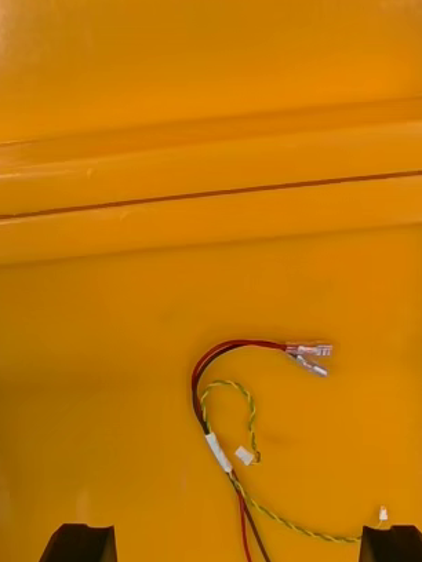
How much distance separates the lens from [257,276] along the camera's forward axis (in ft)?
0.81

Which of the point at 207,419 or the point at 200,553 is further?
the point at 200,553

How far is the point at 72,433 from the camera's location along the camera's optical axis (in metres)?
0.28

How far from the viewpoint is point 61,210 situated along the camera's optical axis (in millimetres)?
176

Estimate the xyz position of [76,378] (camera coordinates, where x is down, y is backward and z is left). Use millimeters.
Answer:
(48, -271, 66)

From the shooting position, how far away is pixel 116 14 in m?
0.21

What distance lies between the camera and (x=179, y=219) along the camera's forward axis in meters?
0.17

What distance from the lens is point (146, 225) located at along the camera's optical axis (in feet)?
0.58

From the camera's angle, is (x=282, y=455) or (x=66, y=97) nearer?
(x=66, y=97)

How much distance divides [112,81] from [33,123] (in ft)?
0.12

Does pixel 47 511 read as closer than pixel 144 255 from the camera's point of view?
No

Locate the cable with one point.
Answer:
(218, 452)

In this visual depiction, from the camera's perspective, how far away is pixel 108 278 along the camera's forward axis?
252mm

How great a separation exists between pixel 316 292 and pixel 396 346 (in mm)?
47

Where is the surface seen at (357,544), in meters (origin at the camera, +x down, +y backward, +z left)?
(0.144, -0.291, -0.080)

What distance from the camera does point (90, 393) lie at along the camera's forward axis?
27.3 cm

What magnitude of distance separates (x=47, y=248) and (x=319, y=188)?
0.294 feet

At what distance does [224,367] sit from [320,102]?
0.13 metres
